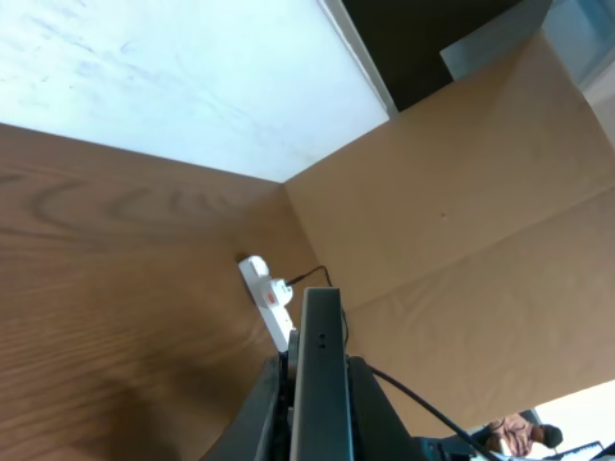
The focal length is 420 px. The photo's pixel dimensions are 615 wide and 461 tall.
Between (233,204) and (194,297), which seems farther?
(233,204)

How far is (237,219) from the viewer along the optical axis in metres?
0.879

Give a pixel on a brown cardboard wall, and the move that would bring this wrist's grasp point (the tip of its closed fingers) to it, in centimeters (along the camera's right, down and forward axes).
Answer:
(479,218), offset (43.1, -6.5, 93.4)

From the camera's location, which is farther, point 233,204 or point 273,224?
point 273,224

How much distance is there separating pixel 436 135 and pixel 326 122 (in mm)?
323

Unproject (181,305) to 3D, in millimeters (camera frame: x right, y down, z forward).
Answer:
(-177, 105, 594)

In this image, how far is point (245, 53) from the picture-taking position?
55.0 centimetres

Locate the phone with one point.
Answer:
(323, 346)

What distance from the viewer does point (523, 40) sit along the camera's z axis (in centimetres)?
97.3

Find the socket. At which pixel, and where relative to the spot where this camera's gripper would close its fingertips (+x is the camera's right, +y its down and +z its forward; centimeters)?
[268, 291], offset (-7.4, 7.6, 66.4)

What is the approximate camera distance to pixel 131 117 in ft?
1.893

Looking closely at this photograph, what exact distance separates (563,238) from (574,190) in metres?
0.117

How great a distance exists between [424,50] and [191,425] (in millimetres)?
977

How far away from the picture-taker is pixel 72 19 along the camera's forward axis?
390 millimetres

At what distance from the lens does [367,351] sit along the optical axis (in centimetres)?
114.2

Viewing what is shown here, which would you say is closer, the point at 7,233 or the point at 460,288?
the point at 7,233

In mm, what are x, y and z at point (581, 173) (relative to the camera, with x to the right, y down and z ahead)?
(640, -134, 936)

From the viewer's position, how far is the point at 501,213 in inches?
39.71

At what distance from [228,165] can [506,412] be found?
891 millimetres

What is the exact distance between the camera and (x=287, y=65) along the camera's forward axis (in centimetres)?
63.0
